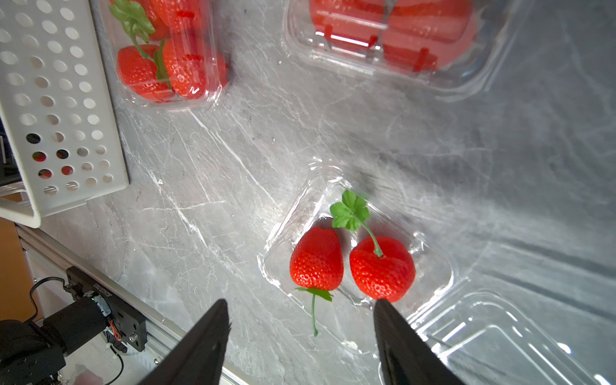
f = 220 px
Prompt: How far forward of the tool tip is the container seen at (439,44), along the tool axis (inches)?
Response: 1.8 in

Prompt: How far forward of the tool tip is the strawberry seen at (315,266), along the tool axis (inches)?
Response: 1.8 in

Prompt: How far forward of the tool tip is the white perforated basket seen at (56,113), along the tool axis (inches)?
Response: 5.5 in

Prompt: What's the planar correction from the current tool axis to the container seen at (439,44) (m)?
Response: 0.058 m right, then 0.098 m up

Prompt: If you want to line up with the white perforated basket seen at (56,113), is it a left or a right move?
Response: Left

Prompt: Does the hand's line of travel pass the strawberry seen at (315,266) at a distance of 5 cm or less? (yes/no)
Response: Yes

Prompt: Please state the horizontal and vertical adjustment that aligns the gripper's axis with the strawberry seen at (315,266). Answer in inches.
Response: 0.3 in right, then 0.9 in down

